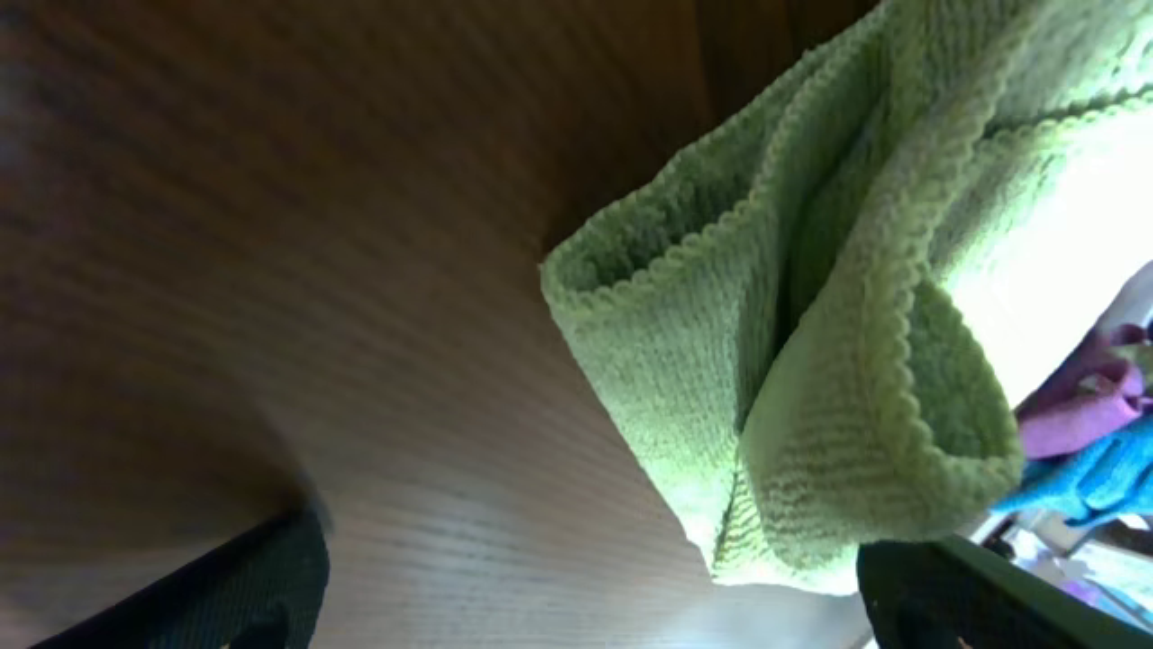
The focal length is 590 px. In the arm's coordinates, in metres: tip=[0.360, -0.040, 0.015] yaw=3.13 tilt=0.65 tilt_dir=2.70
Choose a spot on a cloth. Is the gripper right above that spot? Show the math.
Cloth: pixel (862, 228)
Going straight down, the gripper lands at: (495, 424)
Gap right in the picture ≈ 0.035 m
Gap up in the picture ≈ 0.049 m
Picture right, in the arm's axes = (cos(yaw), sin(yaw)) = (cos(3.13), sin(3.13)) = (-1.000, 0.012)
Picture up, in the arm's axes = (-sin(yaw), cos(yaw)) = (-0.012, -1.000)
Move = gap right × picture right + gap up × picture up = 0.035 × (-1.000, 0.012) + 0.049 × (-0.012, -1.000) = (-0.036, -0.049) m
Goal = tip + move = (0.360, -0.040) + (-0.036, -0.049) = (0.324, -0.089) m
Distance to move = √((-0.036)² + (-0.049)²) = 0.061 m
Lined up (within 0.02 m)? 0.061 ≥ 0.02, so no
